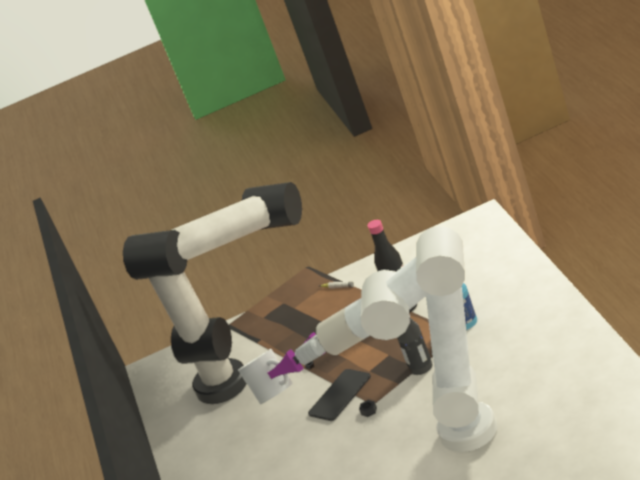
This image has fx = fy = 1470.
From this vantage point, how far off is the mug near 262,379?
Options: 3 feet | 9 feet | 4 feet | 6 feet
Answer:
9 feet
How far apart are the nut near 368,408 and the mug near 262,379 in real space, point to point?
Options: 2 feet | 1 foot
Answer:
1 foot
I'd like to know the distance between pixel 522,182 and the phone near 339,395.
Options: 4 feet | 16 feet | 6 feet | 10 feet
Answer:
6 feet
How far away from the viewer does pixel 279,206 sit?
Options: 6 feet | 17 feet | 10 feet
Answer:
10 feet
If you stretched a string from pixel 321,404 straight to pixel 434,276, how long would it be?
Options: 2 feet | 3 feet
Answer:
2 feet
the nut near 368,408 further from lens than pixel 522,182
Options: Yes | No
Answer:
No
